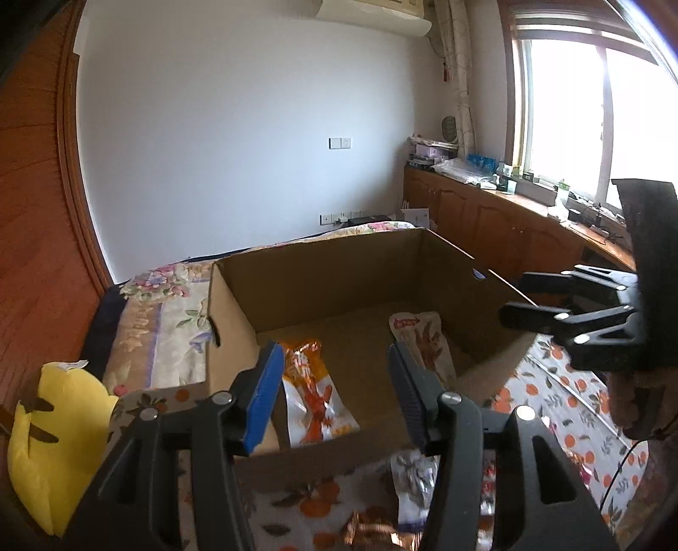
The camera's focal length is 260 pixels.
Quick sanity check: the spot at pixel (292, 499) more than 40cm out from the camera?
no
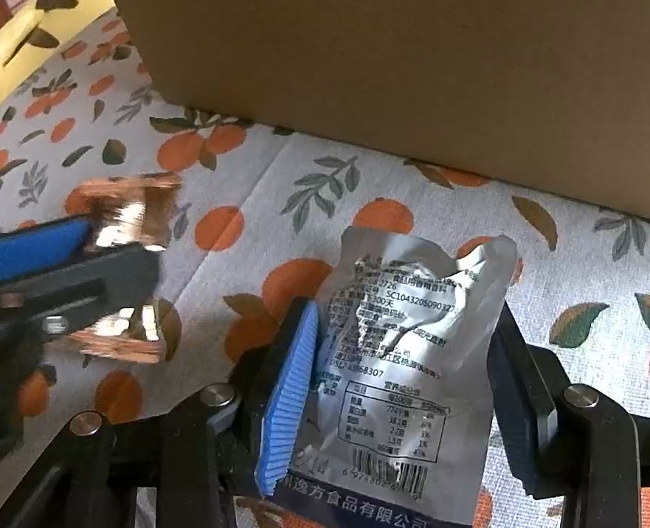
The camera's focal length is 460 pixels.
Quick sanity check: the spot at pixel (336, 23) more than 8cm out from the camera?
yes
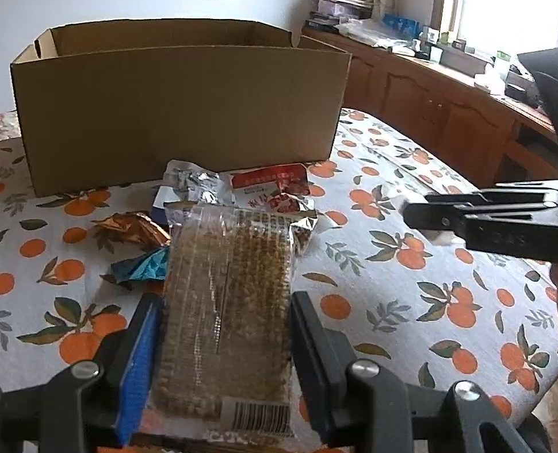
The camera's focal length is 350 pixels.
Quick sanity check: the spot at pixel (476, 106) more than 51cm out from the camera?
yes
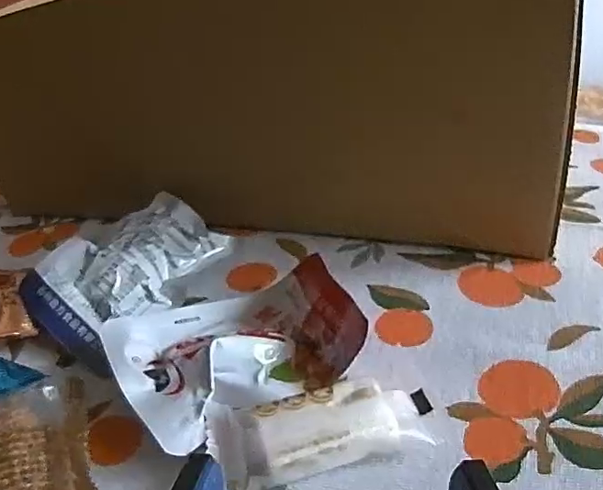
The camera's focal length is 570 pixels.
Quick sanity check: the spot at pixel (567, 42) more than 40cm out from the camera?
no
